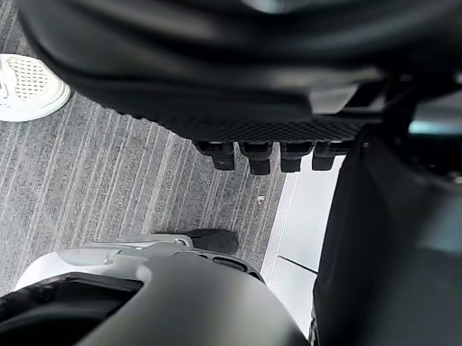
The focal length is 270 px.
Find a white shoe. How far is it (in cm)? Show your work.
Location: (14, 88)
Edges: (19, 56), (19, 121)
Apparent size = 121 - 56 = 65 px
True size: about 12.7 cm
Distance = focal length * true size / apparent size = 270 * 12.7 / 65 = 52.8 cm
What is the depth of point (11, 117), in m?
0.509
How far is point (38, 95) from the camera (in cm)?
50.8
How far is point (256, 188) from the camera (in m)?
0.636
